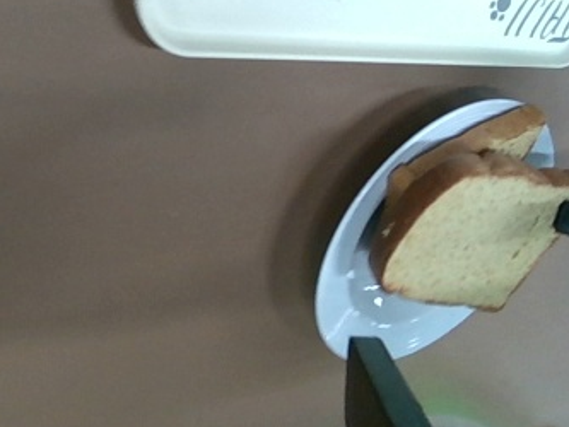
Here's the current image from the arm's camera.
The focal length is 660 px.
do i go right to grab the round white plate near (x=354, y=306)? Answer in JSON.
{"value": true}
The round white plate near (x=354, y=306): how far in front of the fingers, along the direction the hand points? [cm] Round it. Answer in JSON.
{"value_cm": 30}
